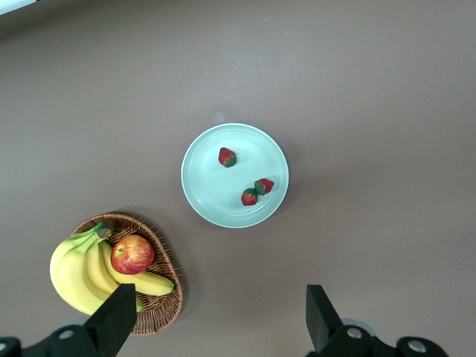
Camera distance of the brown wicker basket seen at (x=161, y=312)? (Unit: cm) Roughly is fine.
About 62 centimeters

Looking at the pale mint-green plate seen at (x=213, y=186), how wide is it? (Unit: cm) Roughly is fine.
About 20 centimeters

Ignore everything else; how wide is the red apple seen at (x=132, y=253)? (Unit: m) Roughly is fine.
About 0.08 meters

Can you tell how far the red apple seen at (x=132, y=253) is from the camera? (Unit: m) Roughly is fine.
About 0.53 meters

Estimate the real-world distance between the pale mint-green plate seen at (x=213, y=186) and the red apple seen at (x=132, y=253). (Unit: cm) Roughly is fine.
About 19 centimeters

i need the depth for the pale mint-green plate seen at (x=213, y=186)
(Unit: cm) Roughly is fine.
About 56 centimeters

